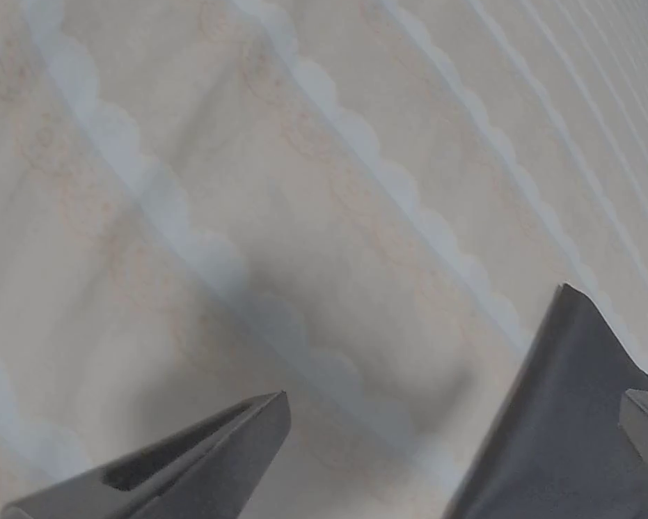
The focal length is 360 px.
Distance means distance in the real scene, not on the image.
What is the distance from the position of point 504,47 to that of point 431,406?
23.1cm

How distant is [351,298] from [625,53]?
503 millimetres

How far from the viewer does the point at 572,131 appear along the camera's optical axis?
219mm

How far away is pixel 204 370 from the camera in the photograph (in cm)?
11.5

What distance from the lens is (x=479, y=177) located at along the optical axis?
17.3 cm

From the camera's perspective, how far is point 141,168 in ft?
0.382

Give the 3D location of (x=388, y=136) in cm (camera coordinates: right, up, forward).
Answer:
(2.7, 5.5, 15.5)

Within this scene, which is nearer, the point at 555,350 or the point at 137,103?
the point at 137,103

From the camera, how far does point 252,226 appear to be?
12.8 cm

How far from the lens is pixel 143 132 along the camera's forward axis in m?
0.118

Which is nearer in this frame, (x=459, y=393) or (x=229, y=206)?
(x=229, y=206)

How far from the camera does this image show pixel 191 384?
0.113 meters

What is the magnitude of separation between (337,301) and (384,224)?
38 millimetres

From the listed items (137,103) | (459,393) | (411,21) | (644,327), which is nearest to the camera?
(137,103)

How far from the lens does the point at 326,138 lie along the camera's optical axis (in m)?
0.144

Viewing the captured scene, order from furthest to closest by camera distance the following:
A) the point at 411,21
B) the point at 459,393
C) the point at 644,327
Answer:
the point at 644,327, the point at 411,21, the point at 459,393

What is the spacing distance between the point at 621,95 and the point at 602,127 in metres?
0.108

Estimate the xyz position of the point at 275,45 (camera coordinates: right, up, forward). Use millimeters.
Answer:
(-25, 87, 140)

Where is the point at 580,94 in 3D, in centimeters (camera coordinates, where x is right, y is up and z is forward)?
(21.1, 14.3, 23.4)

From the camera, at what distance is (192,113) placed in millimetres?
125

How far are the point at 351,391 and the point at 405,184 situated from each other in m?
0.089

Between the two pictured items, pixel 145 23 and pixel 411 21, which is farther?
pixel 411 21

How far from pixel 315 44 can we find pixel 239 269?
0.101 meters
